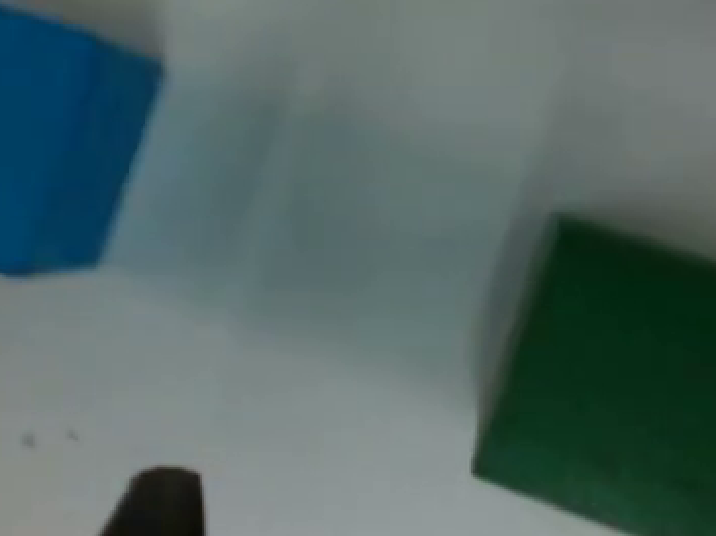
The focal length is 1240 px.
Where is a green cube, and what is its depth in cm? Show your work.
Pixel: (670, 382)
Opposite edges: (614, 527), (709, 260)
Span in pixels = sqrt((709 - 614)**2 + (527 - 260)**2) = 283 px
Real span ~ 4.7 cm
Distance from the camera = focal length * real span / span in pixels = 1240 * 4.7 / 283 = 20.6 cm
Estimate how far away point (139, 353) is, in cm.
27.3
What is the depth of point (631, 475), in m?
0.206
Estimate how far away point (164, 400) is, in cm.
27.2
